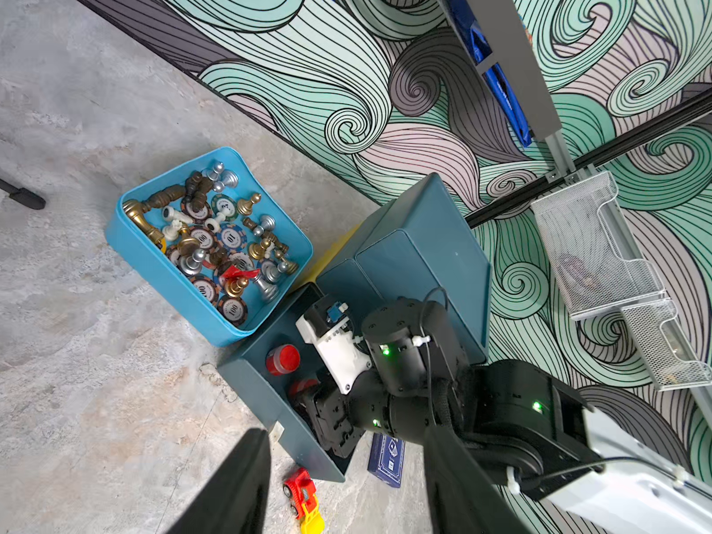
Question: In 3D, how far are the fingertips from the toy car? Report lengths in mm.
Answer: approximately 326 millimeters

